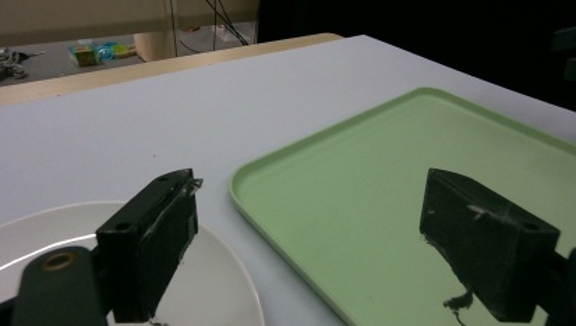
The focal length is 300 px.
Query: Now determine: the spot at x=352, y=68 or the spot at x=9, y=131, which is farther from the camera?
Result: spot at x=352, y=68
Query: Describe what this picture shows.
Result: Two black gripper fingers are held over a pale table with a white plate on the left and a light green tray on the right.
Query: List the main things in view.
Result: green tray, white plate, table, black gripper fingers
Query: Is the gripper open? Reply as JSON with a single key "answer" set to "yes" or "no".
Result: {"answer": "yes"}
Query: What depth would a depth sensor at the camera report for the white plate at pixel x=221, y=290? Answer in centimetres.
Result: 18.0
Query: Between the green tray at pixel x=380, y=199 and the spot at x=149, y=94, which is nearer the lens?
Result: green tray at pixel x=380, y=199
